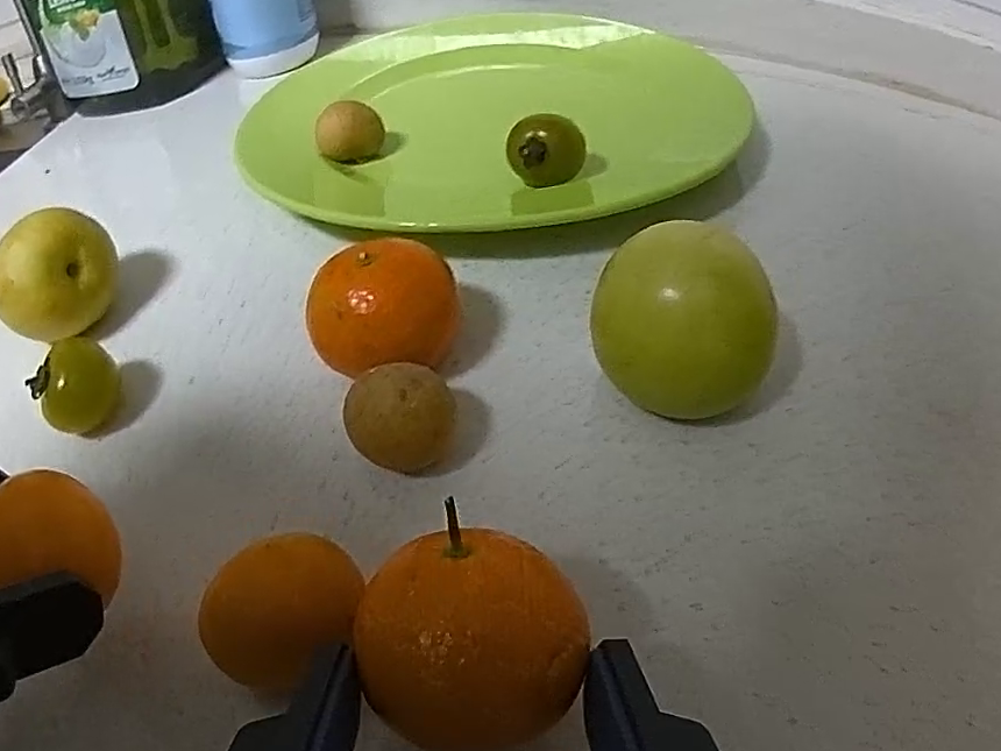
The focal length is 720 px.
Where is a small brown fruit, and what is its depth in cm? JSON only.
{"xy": [399, 408], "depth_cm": 16.5}
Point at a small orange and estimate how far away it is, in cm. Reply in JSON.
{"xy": [380, 303], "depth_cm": 17.8}
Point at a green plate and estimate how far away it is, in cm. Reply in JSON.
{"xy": [665, 113], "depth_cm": 27.1}
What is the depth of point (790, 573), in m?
0.153
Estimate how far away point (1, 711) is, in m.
0.147
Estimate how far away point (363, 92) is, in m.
0.313
